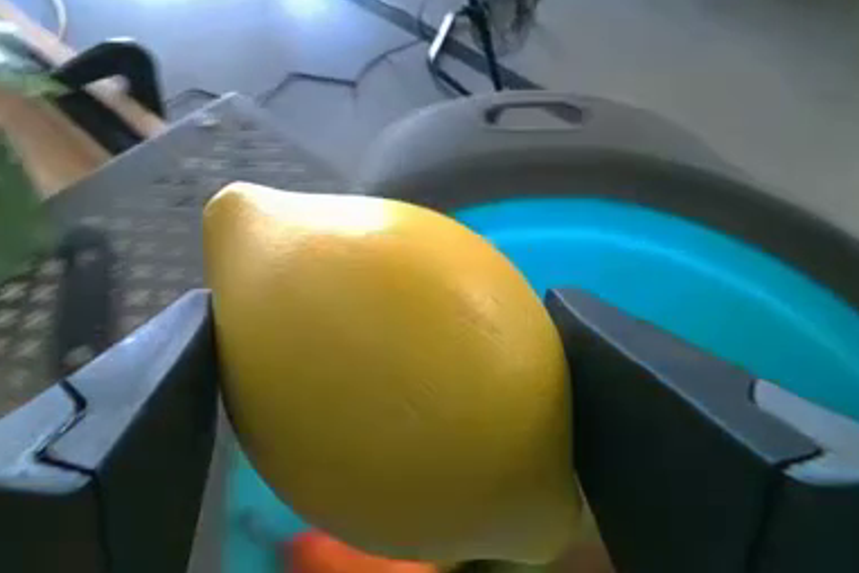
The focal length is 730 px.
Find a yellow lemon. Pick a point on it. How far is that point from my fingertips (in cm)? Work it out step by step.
Where the fingertips would meet: pixel (396, 314), depth ~ 10.9 cm
Yellow lemon: pixel (388, 346), depth ~ 8.4 cm
Ahead = object depth - fingertip depth = 8.4 - 10.9 = -2.5 cm
Right of the fingertips ~ -0.3 cm
Down from the fingertips ~ -0.1 cm
Total distance = sqrt(ahead**2 + right**2 + down**2) = sqrt((-2.5)**2 + (-0.3)**2 + (-0.1)**2) = 2.5 cm
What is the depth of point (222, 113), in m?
0.331
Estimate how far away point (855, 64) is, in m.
2.013
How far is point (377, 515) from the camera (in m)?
0.085
